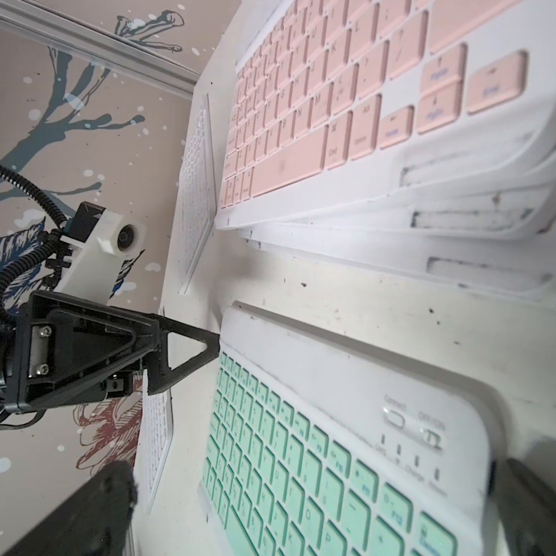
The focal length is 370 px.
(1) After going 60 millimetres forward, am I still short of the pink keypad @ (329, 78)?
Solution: yes
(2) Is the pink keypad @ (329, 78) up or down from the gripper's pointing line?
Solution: In the end effector's frame, the vertical direction toward the pink keypad @ (329, 78) is up.
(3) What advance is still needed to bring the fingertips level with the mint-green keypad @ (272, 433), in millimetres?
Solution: 87 millimetres in the pointing direction.
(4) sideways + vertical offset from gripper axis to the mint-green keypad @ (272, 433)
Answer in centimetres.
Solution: Move the gripper 2.4 centimetres left and 8.4 centimetres down.
